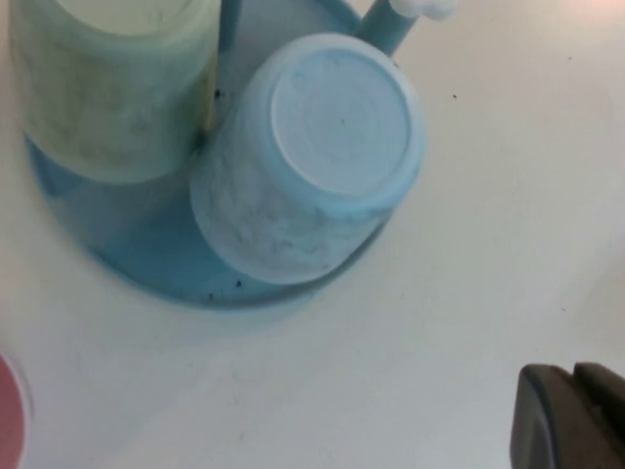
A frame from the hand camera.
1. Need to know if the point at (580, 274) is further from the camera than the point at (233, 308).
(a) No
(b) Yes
b
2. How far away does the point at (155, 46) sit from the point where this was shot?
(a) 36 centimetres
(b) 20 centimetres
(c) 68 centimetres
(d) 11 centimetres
b
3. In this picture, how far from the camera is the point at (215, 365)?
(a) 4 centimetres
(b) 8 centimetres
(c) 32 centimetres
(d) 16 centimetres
c
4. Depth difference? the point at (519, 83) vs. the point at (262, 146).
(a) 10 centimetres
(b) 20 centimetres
b
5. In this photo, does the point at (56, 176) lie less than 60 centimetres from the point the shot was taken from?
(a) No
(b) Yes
b
